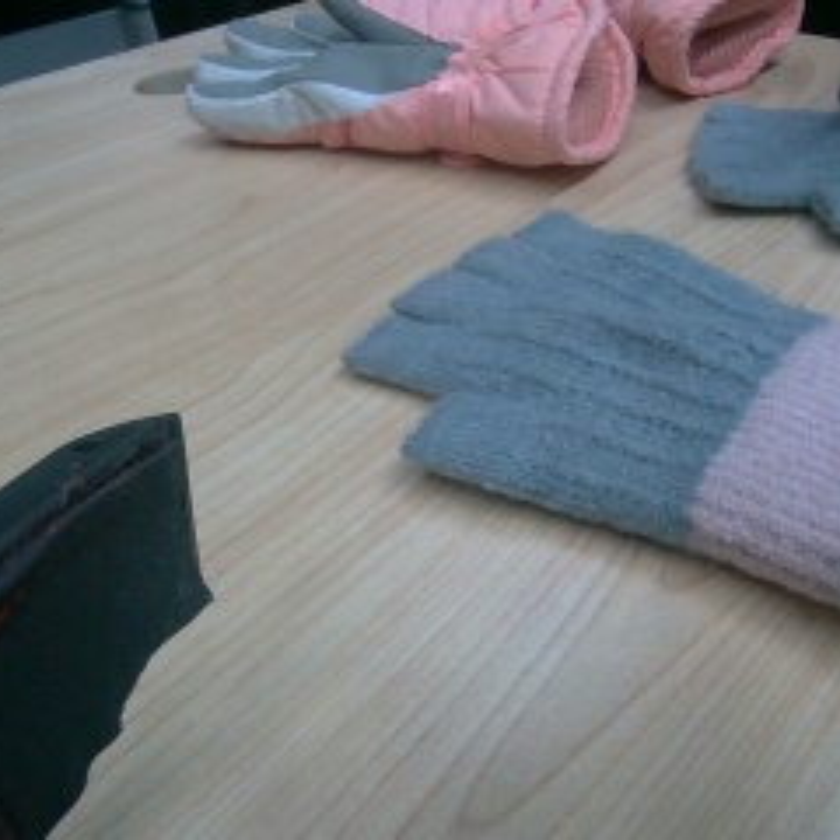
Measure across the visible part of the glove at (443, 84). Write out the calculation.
Real span ≈ 19.3 cm
Endpoints: (194, 84), (635, 84)
Apparent span = 635 - 194 = 441 px
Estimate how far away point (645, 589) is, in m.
0.150
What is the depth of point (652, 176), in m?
0.294
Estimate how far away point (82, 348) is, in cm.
22.5
